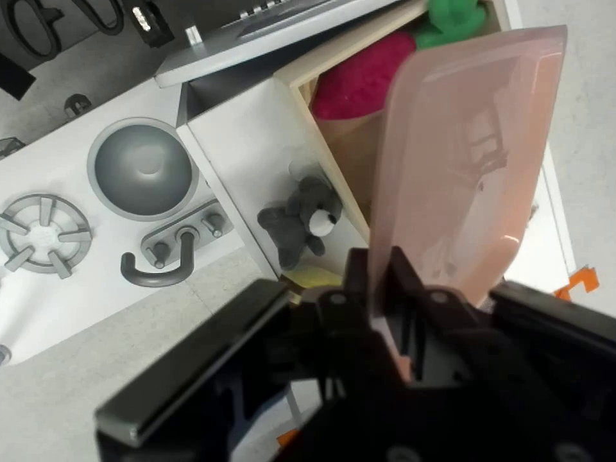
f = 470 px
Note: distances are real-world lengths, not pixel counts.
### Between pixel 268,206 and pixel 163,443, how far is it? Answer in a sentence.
The Euclidean distance from pixel 163,443 to pixel 268,206 measures 28.3 cm.

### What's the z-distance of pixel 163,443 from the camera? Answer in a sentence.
The estimated depth of pixel 163,443 from the camera is 8.1 cm.

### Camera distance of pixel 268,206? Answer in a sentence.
By my estimate, pixel 268,206 is 35.8 cm from the camera.

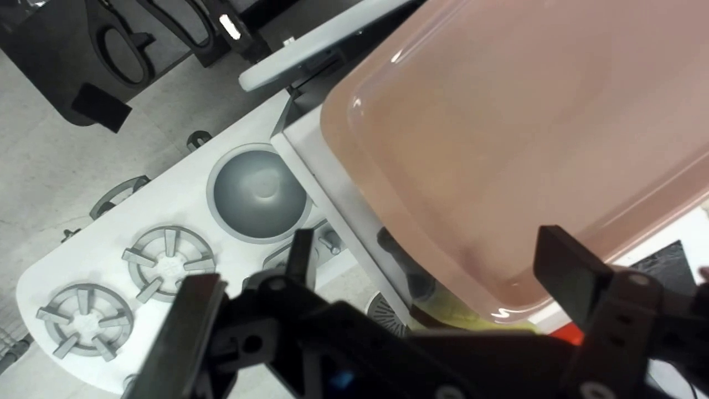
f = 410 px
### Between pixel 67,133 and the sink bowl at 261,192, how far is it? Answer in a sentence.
The Euclidean distance from the sink bowl at 261,192 to pixel 67,133 measures 67.2 cm.

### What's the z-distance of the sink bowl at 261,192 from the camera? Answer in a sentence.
The estimated depth of the sink bowl at 261,192 from the camera is 65.6 cm.

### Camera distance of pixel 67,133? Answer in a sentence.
By my estimate, pixel 67,133 is 100.3 cm from the camera.

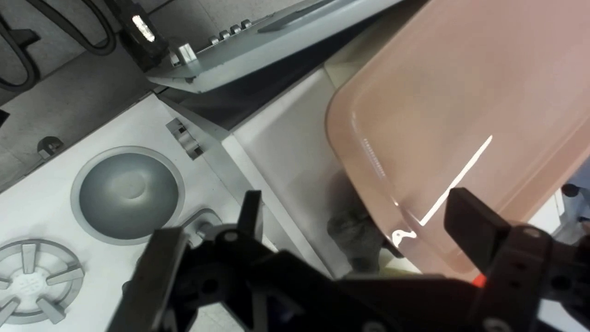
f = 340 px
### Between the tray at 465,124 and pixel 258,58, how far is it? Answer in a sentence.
The Euclidean distance from pixel 258,58 to the tray at 465,124 measures 11.2 cm.

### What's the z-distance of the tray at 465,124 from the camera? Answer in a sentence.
The estimated depth of the tray at 465,124 from the camera is 17.7 cm.

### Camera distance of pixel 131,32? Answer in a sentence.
By my estimate, pixel 131,32 is 22.9 cm from the camera.

